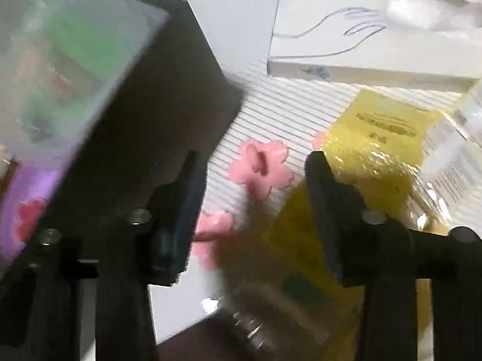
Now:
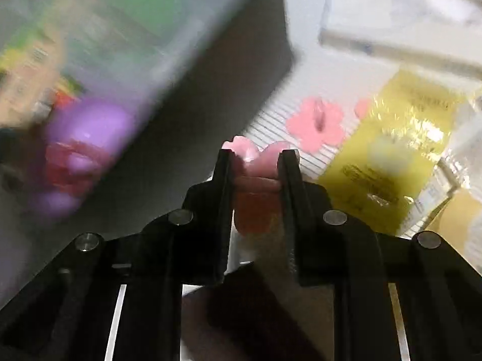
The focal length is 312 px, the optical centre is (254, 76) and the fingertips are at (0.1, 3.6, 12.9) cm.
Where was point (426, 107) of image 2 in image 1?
[389, 138]
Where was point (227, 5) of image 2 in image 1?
[142, 47]
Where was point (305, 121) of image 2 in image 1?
[249, 165]
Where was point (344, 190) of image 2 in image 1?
[293, 241]
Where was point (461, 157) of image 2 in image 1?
[437, 183]
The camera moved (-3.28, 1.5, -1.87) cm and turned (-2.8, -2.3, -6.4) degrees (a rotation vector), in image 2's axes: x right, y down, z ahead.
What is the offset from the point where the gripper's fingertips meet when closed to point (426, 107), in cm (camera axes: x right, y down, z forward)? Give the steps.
In image 1: (389, 138)
Lens distortion: too large to triangulate
Depth: about 18.1 cm
Right of the camera: about 11.2 cm
Down from the camera: about 2.0 cm
Offset = (right, down, depth) - fingertips = (11.2, 2.0, 18.1) - (0.1, 3.6, 12.9) = (11.1, -1.6, 5.2) cm
Would the fingertips close on that exact spot? no
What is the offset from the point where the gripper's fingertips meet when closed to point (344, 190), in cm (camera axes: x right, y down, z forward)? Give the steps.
In image 1: (293, 241)
Lens distortion: too large to triangulate
Depth: about 16.3 cm
Right of the camera: about 5.1 cm
Down from the camera: about 6.5 cm
Offset = (right, down, depth) - fingertips = (5.1, 6.5, 16.3) - (0.1, 3.6, 12.9) = (5.0, 2.9, 3.4) cm
Would the fingertips close on that exact spot? no
